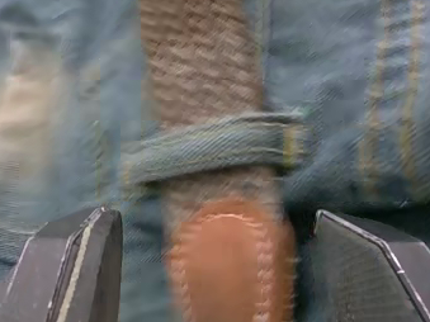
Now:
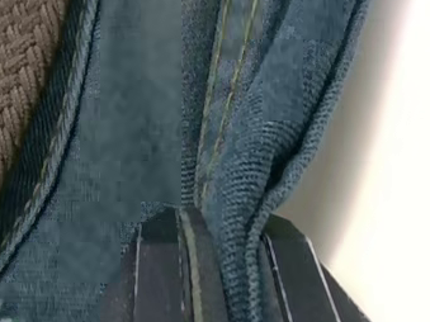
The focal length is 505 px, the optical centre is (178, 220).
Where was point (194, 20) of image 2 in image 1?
out of view
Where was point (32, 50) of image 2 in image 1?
out of view
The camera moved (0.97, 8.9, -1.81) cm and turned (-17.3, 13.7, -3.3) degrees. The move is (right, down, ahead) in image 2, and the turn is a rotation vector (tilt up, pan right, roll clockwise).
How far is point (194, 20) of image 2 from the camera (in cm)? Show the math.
In image 1: out of view, so can't triangulate
Estimated depth ~ 10.4 cm
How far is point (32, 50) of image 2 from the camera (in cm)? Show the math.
In image 1: out of view, so can't triangulate
Estimated depth ~ 10.8 cm
